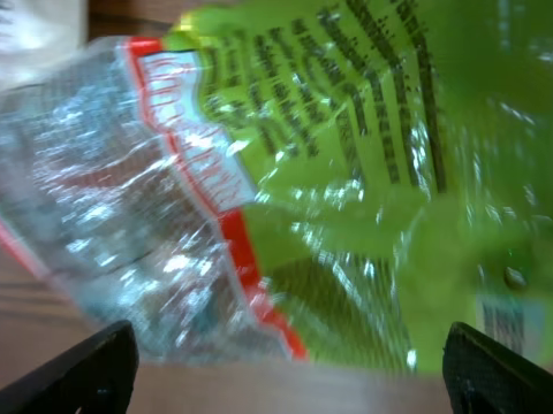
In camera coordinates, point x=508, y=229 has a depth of 10.9 cm.
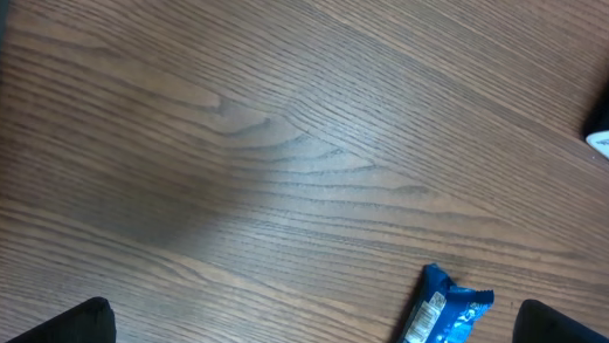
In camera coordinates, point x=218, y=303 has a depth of 30.0 cm.
